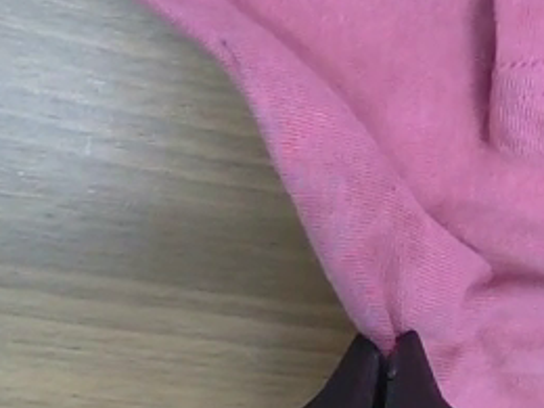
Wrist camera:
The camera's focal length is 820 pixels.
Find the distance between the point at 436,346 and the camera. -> 0.164 m
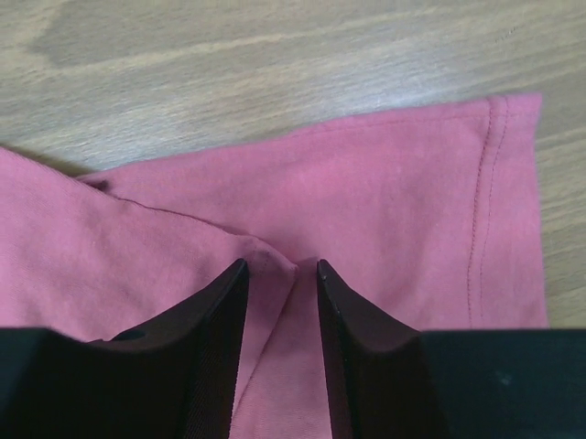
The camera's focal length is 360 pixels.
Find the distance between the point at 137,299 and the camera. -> 0.154 m
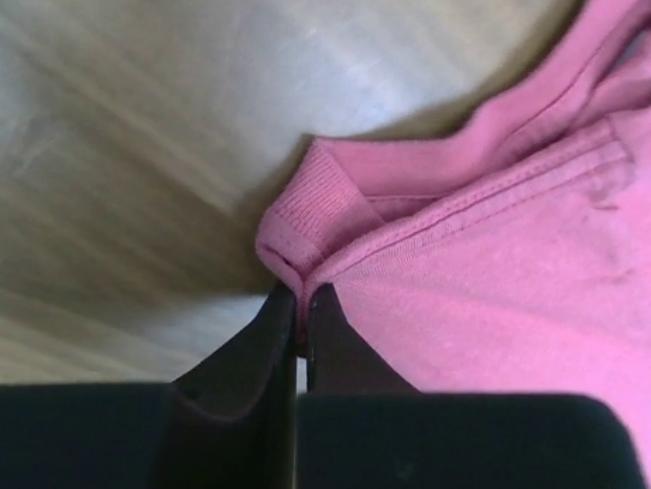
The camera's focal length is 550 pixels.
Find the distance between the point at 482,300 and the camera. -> 0.170 m
